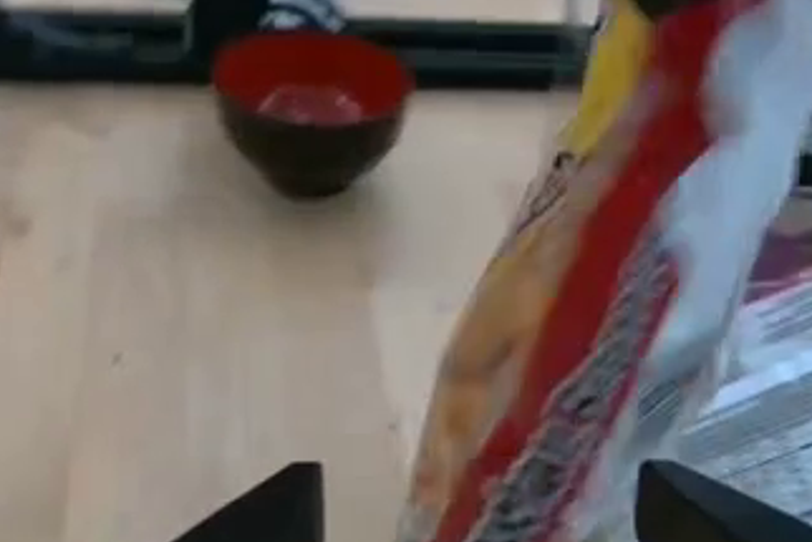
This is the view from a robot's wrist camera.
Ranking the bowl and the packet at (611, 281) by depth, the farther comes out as the bowl.
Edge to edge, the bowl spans 3.9 inches.
